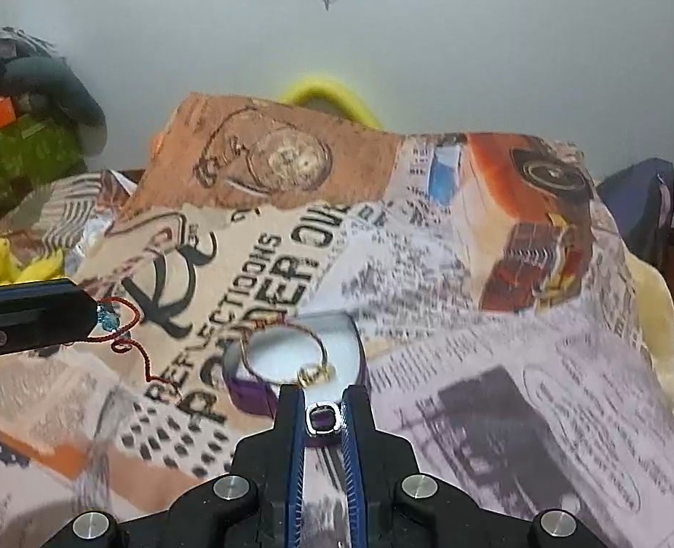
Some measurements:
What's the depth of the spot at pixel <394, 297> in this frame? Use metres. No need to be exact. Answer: approx. 0.38 metres
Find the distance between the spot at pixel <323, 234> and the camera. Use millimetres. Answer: approx. 452 millimetres
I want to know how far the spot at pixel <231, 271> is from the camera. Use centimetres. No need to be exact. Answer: approx. 42 centimetres
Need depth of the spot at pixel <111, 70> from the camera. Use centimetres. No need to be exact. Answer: approx. 146 centimetres
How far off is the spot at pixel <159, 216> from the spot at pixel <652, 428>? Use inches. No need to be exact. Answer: approx. 25 inches
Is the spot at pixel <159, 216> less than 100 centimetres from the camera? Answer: yes
